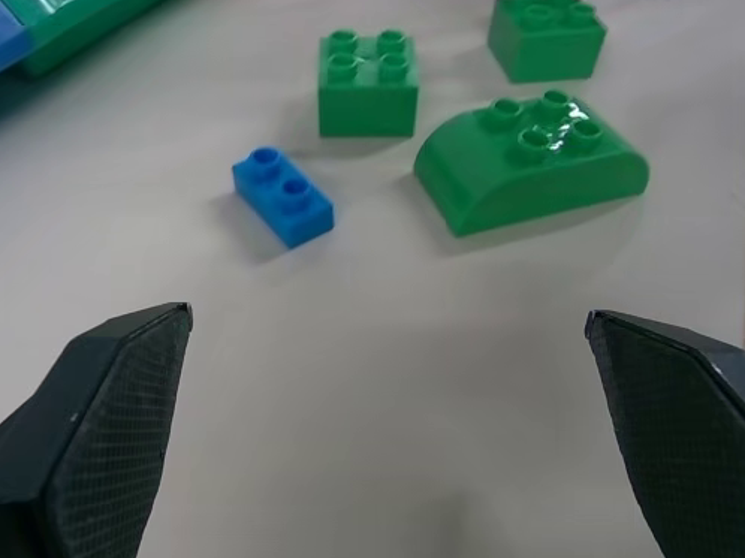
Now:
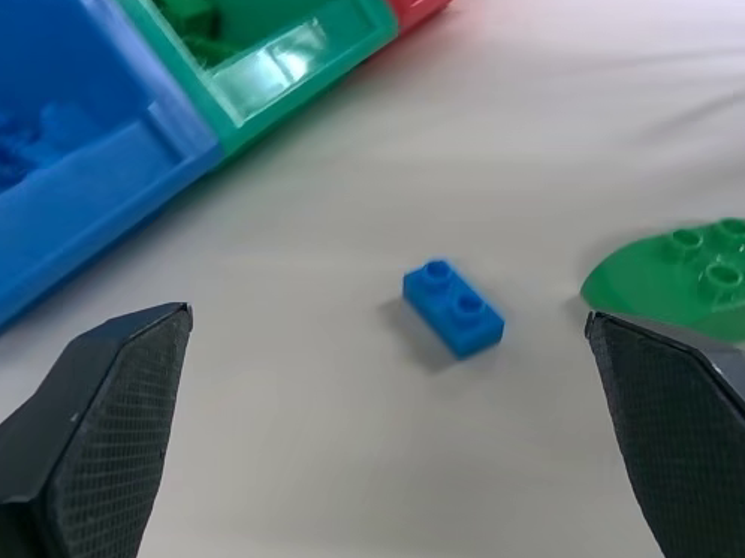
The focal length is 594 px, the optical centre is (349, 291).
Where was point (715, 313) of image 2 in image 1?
[530, 179]
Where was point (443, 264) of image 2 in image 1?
[271, 150]
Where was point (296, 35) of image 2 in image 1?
out of view
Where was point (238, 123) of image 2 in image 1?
[50, 9]
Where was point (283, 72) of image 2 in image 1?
out of view
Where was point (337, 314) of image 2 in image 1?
[162, 206]
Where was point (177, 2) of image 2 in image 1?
out of view
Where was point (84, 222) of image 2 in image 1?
out of view
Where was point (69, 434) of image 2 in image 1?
on the gripper
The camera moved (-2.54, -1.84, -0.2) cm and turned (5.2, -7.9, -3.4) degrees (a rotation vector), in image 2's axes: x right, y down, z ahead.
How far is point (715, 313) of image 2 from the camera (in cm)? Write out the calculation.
Same point in image 1: (530, 179)
Lens distortion: small
Without the rotation = (530, 179) rotated by (-5.2, 7.9, 3.4) degrees = (626, 243)
Parallax in x = 626 − 715 = -89 px
Pixels from centre = 626 − 349 = 277 px
Depth = (focal length × move right − pixels from centre × move ahead) / parallax = (594 × (-2.54) − 277 × (-0.2)) / (-89) = (-1508.76 − (-55.4)) / (-89) = -1453.36 / (-89) = 16.3 cm
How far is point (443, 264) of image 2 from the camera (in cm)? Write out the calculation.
Same point in image 1: (271, 150)
Lens distortion: small
Without the rotation = (271, 150) rotated by (-5.2, 7.9, 3.4) degrees = (361, 205)
Parallax in x = 361 − 443 = -82 px
Pixels from centre = 361 − 349 = 12 px
Depth = (focal length × move right − pixels from centre × move ahead) / parallax = (594 × (-2.54) − 12 × (-0.2)) / (-82) = (-1508.76 − (-2.4)) / (-82) = -1506.36 / (-82) = 18.4 cm
